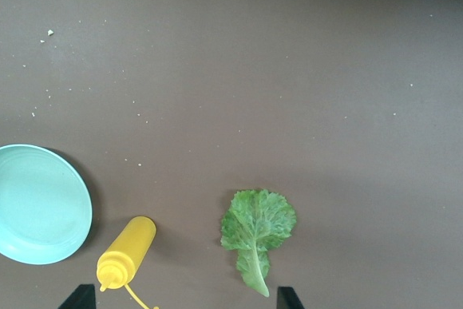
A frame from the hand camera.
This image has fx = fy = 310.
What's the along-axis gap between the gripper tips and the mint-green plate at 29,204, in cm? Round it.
34cm.
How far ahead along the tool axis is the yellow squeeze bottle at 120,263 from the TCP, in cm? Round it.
18cm.
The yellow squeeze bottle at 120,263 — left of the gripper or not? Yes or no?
Yes.
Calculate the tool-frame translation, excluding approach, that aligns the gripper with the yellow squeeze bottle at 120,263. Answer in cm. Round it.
9cm left, 6cm down.
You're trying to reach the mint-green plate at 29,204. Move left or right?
Left.
